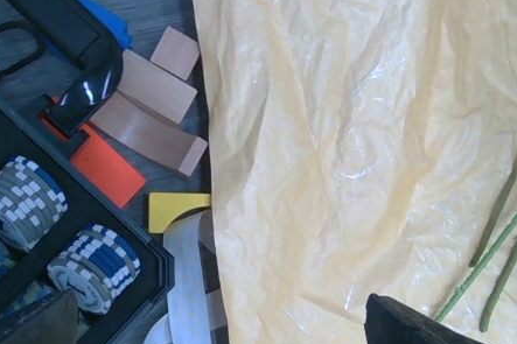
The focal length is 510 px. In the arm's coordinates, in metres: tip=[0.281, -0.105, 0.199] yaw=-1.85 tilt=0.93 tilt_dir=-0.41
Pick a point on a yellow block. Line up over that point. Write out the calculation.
Yellow block: pixel (168, 203)
Spot straight below the gripper: (178, 282)
Error right in the image ≈ -0.004 m
Error up in the image ≈ 0.047 m
Image right, in the arm's axes = (cos(yaw), sin(yaw)) = (cos(-1.85), sin(-1.85)) = (-0.276, -0.961)
Image up, in the arm's axes = (-sin(yaw), cos(yaw)) = (0.961, -0.276)
Move = error right * image right + error up * image up = -0.004 * (-0.276, -0.961) + 0.047 * (0.961, -0.276) = (0.046, -0.009) m
Target = tip + move = (0.281, -0.105) + (0.046, -0.009) = (0.327, -0.114) m
Length of the move = sqrt(0.046^2 + (-0.009)^2) = 0.047 m
Lined up already (within 0.02 m)? 0.047 >= 0.02, so no
